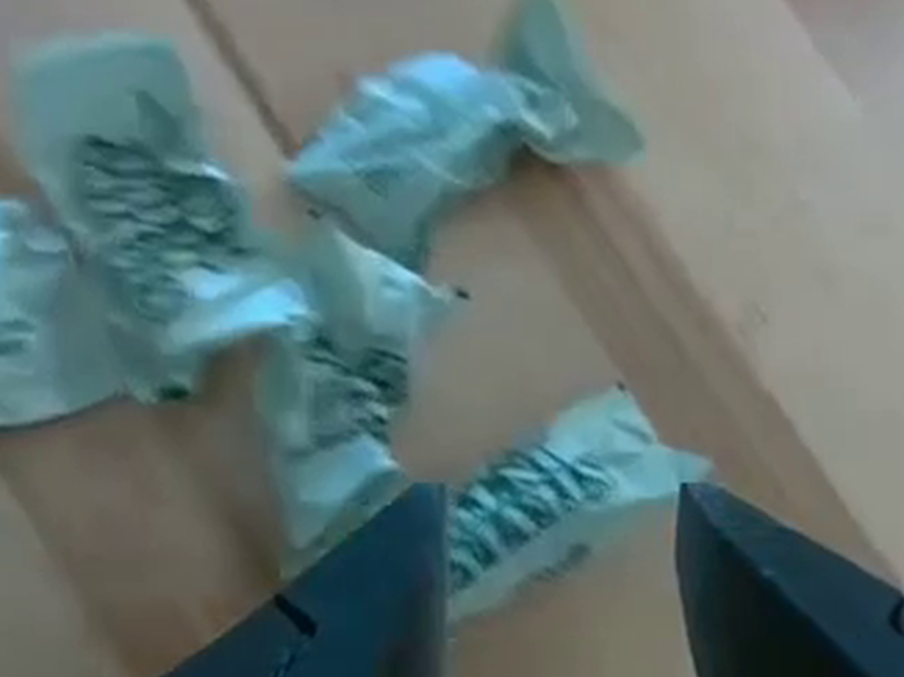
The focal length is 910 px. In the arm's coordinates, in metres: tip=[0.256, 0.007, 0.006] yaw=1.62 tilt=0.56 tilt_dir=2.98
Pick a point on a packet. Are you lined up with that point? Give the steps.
Packet: pixel (567, 489)
Where the gripper would land: (566, 534)
Error right in the image ≈ 0.000 m
Error up in the image ≈ 0.006 m
Image right, in the arm's axes = (cos(yaw), sin(yaw)) = (cos(1.62), sin(1.62)) = (-0.049, 0.999)
Image up, in the arm's axes = (-sin(yaw), cos(yaw)) = (-0.999, -0.049)
Move = error right * image right + error up * image up = 0.000 * (-0.049, 0.999) + 0.006 * (-0.999, -0.049) = (-0.006, 0.000) m
New position = tip + move = (0.256, 0.007) + (-0.006, 0.000) = (0.250, 0.007) m
Length of the move = sqrt((-0.006)^2 + 0.000^2) = 0.006 m
Lined up (within 0.02 m)? 0.006 < 0.02, so yes
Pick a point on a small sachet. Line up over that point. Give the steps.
Small sachet: pixel (339, 364)
Where the gripper would land: (566, 534)
Error right in the image ≈ -0.030 m
Error up in the image ≈ 0.022 m
Image right, in the arm's axes = (cos(yaw), sin(yaw)) = (cos(1.62), sin(1.62)) = (-0.049, 0.999)
Image up, in the arm's axes = (-sin(yaw), cos(yaw)) = (-0.999, -0.049)
Move = error right * image right + error up * image up = -0.030 * (-0.049, 0.999) + 0.022 * (-0.999, -0.049) = (-0.021, -0.031) m
New position = tip + move = (0.256, 0.007) + (-0.021, -0.031) = (0.235, -0.024) m
Length of the move = sqrt((-0.021)^2 + (-0.031)^2) = 0.037 m
Lined up to begin with (within 0.02 m)? 0.037 >= 0.02, so no
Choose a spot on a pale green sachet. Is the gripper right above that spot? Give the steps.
Pale green sachet: pixel (420, 142)
Where the gripper would land: (566, 534)
Error right in the image ≈ -0.020 m
Error up in the image ≈ 0.054 m
Image right, in the arm's axes = (cos(yaw), sin(yaw)) = (cos(1.62), sin(1.62)) = (-0.049, 0.999)
Image up, in the arm's axes = (-sin(yaw), cos(yaw)) = (-0.999, -0.049)
Move = error right * image right + error up * image up = -0.020 * (-0.049, 0.999) + 0.054 * (-0.999, -0.049) = (-0.053, -0.023) m
New position = tip + move = (0.256, 0.007) + (-0.053, -0.023) = (0.203, -0.016) m
Length of the move = sqrt((-0.053)^2 + (-0.023)^2) = 0.058 m
Lined up (within 0.02 m)? 0.058 >= 0.02, so no
